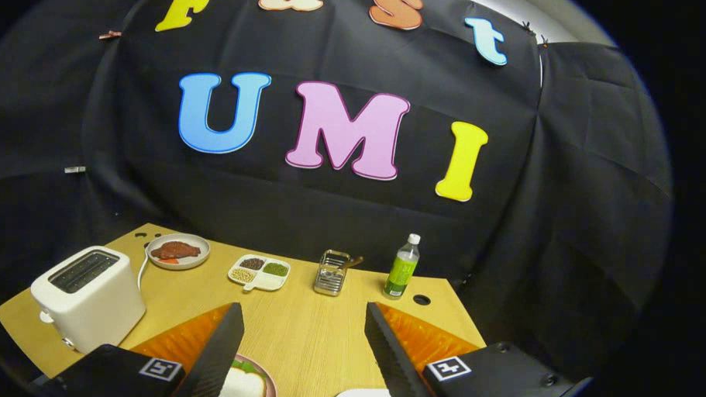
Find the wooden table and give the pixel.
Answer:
(303, 322)

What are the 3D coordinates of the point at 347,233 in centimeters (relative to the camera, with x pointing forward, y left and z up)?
(81.8, 1.6, -13.1)

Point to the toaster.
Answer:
(87, 298)

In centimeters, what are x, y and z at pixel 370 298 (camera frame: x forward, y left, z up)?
(62.2, -5.3, -29.7)

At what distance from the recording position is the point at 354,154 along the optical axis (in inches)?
29.77

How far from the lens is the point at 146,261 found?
476mm

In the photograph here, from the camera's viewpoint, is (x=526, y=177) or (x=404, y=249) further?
(x=526, y=177)

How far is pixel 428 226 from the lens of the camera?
837 millimetres

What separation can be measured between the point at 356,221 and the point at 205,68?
2.554 feet

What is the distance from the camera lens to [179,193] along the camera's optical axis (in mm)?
738

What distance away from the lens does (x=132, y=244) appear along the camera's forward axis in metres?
0.55

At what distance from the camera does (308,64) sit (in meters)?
0.67

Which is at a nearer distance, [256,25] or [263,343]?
[263,343]

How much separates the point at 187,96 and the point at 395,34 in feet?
2.39

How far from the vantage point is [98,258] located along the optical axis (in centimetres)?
25.5

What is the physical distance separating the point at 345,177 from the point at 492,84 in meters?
0.66

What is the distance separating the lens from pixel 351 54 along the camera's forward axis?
0.67 metres

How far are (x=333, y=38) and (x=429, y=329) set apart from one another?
0.86m

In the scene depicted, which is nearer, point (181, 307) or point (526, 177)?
point (181, 307)
